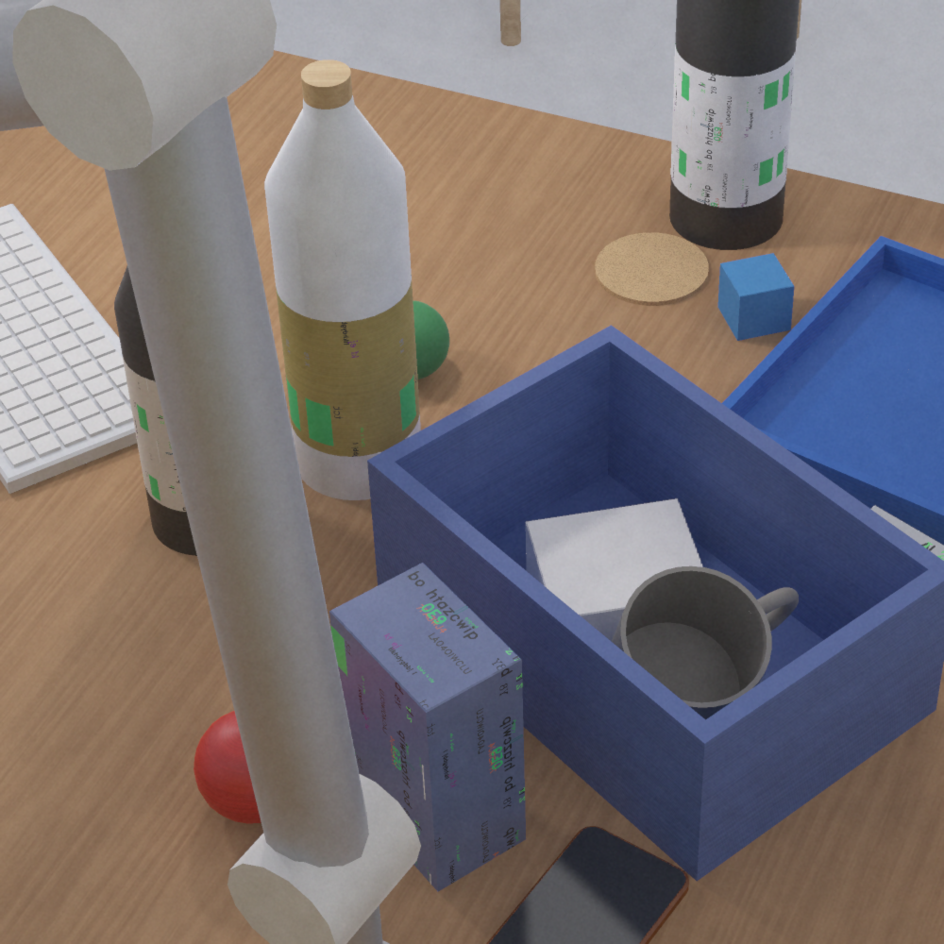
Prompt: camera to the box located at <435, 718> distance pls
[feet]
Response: 4.0

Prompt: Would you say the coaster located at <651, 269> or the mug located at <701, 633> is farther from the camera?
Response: coaster

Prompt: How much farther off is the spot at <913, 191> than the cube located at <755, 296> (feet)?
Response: 4.0

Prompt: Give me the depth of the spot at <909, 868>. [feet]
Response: 4.3

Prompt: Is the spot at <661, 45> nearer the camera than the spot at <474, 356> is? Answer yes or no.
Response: no

